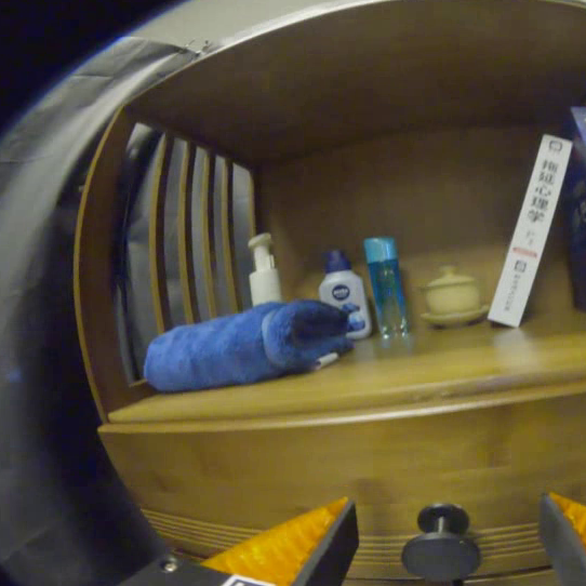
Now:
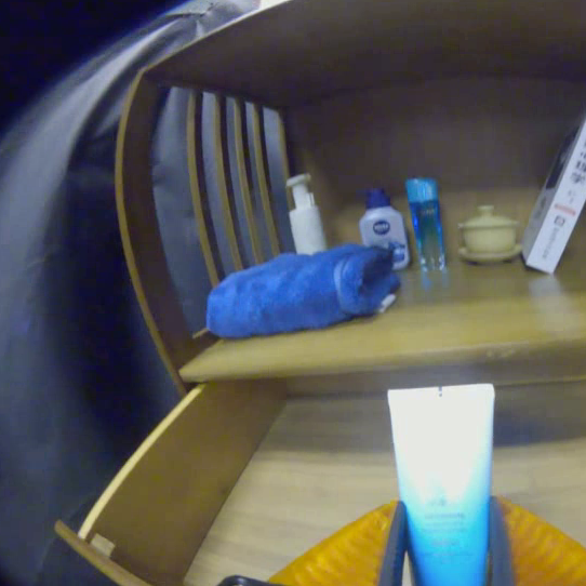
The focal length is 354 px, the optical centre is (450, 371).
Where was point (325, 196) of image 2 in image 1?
[290, 263]
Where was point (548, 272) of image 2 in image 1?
[513, 326]
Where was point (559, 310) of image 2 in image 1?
[517, 353]
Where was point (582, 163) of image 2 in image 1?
[538, 199]
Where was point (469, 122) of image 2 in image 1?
[431, 181]
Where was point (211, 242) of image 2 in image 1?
[161, 295]
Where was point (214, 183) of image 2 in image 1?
[174, 234]
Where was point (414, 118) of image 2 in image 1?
[377, 180]
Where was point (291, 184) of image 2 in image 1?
[252, 244]
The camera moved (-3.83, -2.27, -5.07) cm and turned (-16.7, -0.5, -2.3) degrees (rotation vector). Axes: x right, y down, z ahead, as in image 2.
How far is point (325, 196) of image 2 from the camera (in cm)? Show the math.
Match in image 1: (290, 263)
Lens distortion: too large to triangulate
Depth ≈ 45.4 cm
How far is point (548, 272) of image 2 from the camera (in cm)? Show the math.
Match in image 1: (513, 326)
Lens distortion: too large to triangulate
Depth ≈ 37.1 cm
